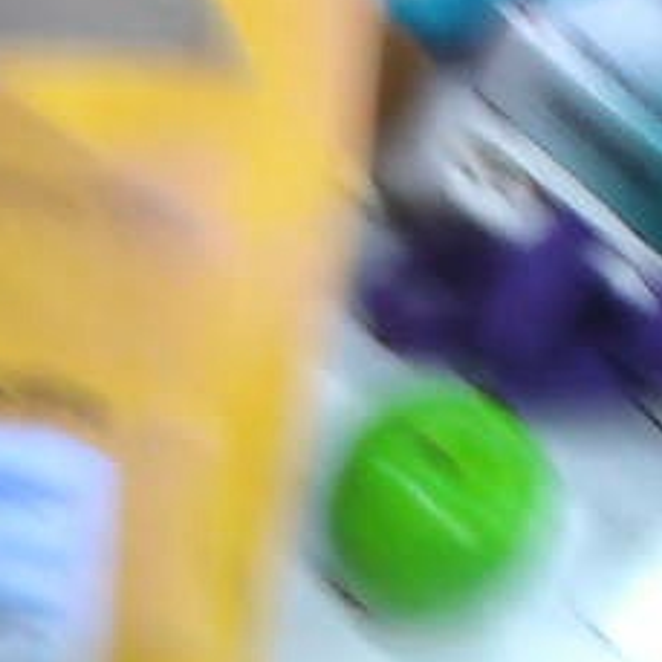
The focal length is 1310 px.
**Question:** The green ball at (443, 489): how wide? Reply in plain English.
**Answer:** It measures about 0.082 m.

